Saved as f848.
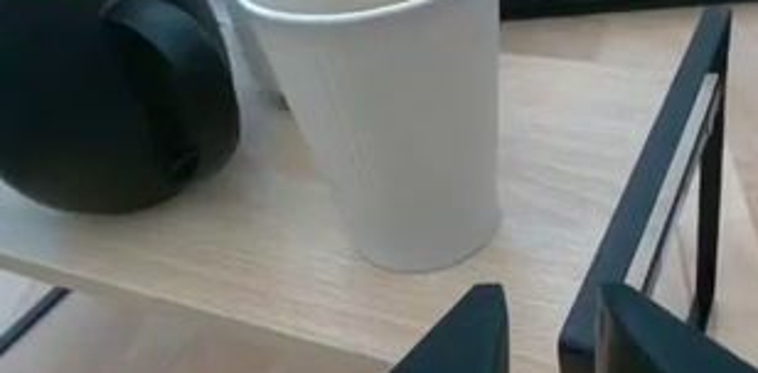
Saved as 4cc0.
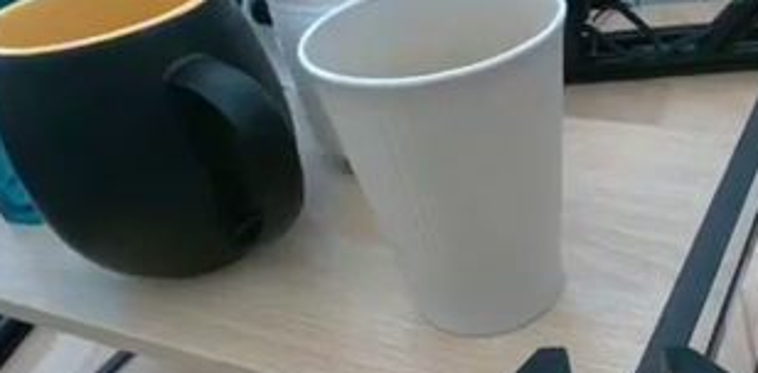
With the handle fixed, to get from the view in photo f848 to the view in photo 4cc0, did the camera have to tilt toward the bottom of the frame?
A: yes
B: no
B: no
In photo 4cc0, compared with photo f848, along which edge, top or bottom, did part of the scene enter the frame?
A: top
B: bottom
A: top
